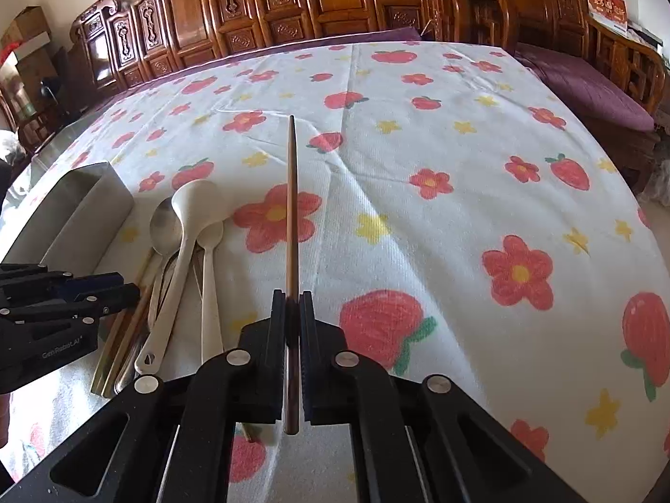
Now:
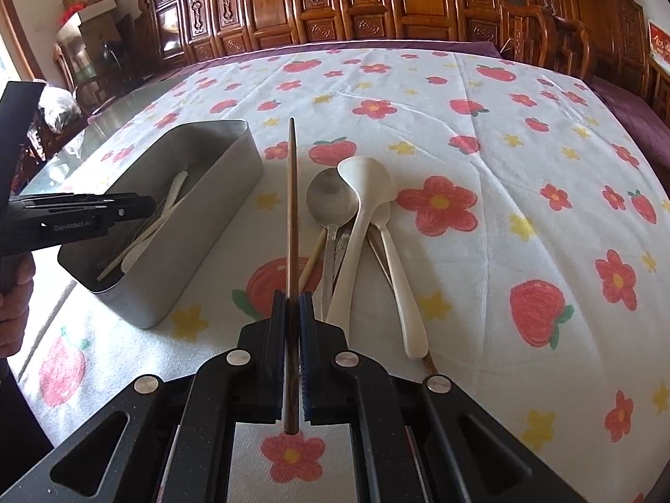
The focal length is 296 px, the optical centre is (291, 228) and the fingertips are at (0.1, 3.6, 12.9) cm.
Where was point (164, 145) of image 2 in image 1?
[59, 192]
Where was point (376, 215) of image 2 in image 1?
[203, 238]
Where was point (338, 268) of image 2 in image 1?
[163, 297]
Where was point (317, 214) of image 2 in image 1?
[157, 243]
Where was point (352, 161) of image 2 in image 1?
[185, 186]
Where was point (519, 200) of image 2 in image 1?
[375, 195]
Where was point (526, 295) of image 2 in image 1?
[363, 310]
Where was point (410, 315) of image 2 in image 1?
[212, 341]
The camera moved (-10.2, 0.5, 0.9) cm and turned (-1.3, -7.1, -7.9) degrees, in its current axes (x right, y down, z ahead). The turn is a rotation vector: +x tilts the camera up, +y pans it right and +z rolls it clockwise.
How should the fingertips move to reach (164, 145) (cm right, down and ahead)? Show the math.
In image 1: (59, 192)
Lens distortion: too large to triangulate
Depth ≈ 31.0 cm
Right of the camera ≈ -14.7 cm
Down from the camera ≈ -9.5 cm
From the fingertips = (right, down, depth) − fingertips = (-14.7, -9.5, 31.0) − (0.1, 3.6, 12.9) = (-14.8, -13.1, 18.1) cm
Between the fingers? no
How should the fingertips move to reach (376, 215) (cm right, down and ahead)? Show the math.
In image 1: (203, 238)
Lens distortion: small
Corrected for the turn = (203, 238) rotated by (1.3, 7.1, 7.9) degrees = (242, 222)
Parallax in x = 242 − 376 = -134 px
Pixels from centre = 242 − 291 = -49 px
Depth = (focal length × move right − pixels from centre × move ahead) / parallax = (296 × (-10.2) − (-49) × 0.9) / (-134) = (-3019.2 − (-44.1)) / (-134) = -2975.1 / (-134) = 22.2 cm
Right of the camera = (x − centre x) × depth / focal length = (376 − 291) × 22.2 / 296 = 6.4 cm
Down from the camera = (y − centre y) × depth / focal length = (215 − 228) × 22.2 / 296 = -1.0 cm
From the fingertips = (right, down, depth) − fingertips = (6.4, -1.0, 22.2) − (0.1, 3.6, 12.9) = (6.3, -4.6, 9.3) cm
Between the fingers? no
